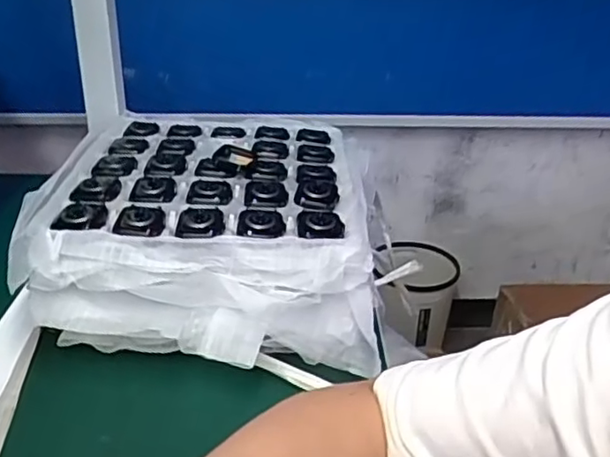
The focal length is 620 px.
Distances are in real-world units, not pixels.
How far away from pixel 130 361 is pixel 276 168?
0.214 m

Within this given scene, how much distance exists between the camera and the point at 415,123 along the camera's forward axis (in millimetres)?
1095

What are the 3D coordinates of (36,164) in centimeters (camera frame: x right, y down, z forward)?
(-53.9, -12.8, 123.7)

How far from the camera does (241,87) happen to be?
43.26 inches

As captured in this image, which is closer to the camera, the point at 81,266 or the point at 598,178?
the point at 81,266

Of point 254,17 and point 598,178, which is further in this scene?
point 598,178

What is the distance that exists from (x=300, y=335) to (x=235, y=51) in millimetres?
643

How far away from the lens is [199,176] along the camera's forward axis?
551mm

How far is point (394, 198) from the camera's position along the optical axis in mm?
1239

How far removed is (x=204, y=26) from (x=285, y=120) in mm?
237

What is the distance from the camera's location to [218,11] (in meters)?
0.886

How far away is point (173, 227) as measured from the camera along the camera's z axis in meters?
0.492

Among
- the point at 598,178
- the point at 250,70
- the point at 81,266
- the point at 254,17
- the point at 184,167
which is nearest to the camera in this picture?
the point at 81,266

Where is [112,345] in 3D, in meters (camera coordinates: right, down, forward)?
(-0.151, 0.092, 0.485)

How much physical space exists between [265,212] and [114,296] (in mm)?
135

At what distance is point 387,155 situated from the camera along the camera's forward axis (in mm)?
1162

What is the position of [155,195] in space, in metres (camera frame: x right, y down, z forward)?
(-0.126, -0.028, 0.522)

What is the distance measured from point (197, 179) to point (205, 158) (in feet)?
0.131

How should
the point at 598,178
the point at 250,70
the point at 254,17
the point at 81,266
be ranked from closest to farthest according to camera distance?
1. the point at 81,266
2. the point at 254,17
3. the point at 250,70
4. the point at 598,178

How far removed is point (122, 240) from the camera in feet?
1.558

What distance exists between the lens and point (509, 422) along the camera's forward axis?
273 millimetres

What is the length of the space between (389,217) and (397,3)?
520 mm

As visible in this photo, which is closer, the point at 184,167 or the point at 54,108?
the point at 184,167
